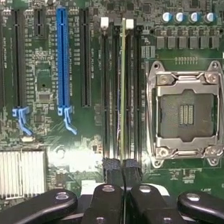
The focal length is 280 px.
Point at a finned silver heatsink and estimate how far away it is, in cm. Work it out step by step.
Position in the image: (22, 173)
Endpoints: (20, 150), (22, 197)
Span in pixels = sqrt((22 - 20)**2 + (197 - 150)**2) = 47 px
True span ~ 4.5 cm
Depth = focal length * true span / span in pixels = 280 * 4.5 / 47 = 26.8 cm
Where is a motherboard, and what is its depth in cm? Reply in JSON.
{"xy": [47, 84], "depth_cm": 26.6}
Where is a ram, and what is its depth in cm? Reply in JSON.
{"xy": [122, 91], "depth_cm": 26.3}
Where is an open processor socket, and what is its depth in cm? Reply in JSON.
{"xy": [188, 113], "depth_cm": 27.0}
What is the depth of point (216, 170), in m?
0.278
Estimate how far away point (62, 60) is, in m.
0.260
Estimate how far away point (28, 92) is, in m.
0.266
